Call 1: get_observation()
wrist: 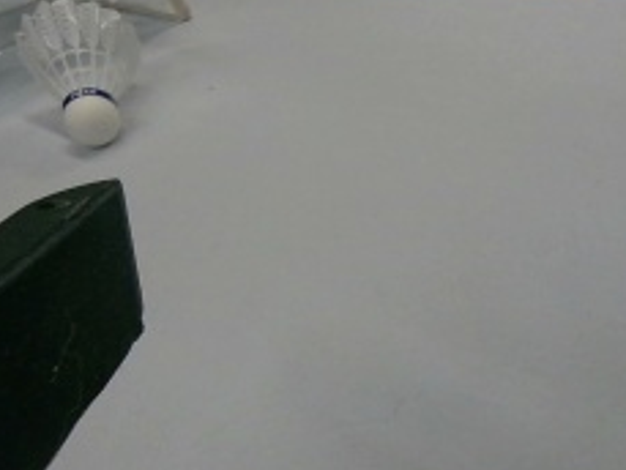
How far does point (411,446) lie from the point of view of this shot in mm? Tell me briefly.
Roughly 152 mm.
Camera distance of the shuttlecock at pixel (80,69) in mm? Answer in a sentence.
That's 315 mm.
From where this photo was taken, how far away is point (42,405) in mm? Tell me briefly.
Approximately 71 mm.
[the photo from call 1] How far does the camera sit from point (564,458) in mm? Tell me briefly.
Approximately 140 mm.
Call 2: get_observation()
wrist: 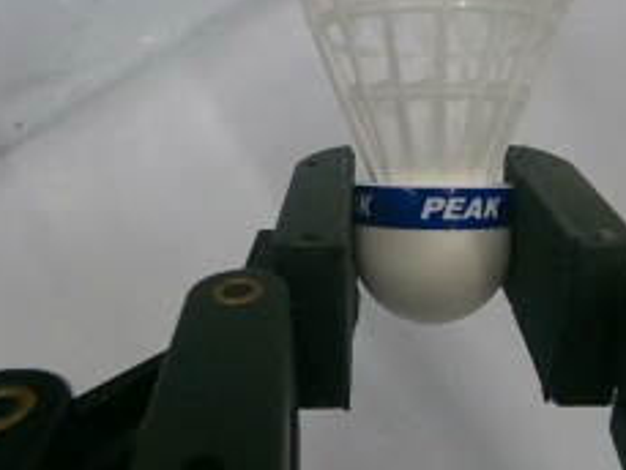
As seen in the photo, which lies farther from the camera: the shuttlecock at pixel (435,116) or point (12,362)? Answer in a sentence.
I'd go with point (12,362).
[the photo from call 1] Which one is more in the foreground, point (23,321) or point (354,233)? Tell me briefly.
Point (23,321).
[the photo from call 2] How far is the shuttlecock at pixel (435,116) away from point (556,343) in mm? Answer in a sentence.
That's roughly 38 mm.
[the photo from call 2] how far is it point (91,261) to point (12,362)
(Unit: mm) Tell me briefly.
Roughly 39 mm.
